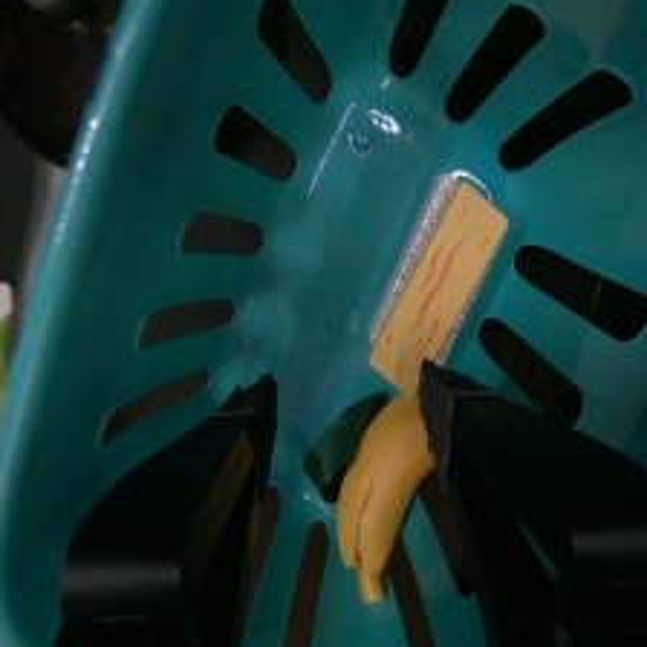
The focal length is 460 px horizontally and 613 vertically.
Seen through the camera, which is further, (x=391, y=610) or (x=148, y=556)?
(x=391, y=610)

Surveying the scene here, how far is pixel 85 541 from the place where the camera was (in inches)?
2.83

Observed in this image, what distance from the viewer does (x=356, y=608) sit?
0.736 feet

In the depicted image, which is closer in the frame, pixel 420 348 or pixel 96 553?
pixel 96 553

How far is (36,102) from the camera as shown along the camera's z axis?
0.21 meters

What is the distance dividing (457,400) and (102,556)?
84 mm

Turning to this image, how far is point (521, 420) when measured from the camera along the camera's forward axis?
101 millimetres

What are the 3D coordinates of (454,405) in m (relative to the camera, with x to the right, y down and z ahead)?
(0.034, 0.016, 0.118)

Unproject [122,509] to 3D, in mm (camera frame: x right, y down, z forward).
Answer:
(-35, 24, 77)

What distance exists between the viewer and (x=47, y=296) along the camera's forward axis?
11.4 cm

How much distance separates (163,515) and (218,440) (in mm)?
26

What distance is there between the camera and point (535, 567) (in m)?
0.10

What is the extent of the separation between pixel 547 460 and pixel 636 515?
0.64 inches

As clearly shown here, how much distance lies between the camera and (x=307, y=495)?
24.9cm

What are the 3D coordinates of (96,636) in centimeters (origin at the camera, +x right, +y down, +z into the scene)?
(-3.5, 3.6, 6.9)

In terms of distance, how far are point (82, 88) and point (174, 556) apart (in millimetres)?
185

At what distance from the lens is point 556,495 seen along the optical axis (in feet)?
0.25

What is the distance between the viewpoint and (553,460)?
8.5cm

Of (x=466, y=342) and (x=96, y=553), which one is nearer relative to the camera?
(x=96, y=553)

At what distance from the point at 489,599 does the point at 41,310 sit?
0.12 m

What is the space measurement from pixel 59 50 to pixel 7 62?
0.03 metres
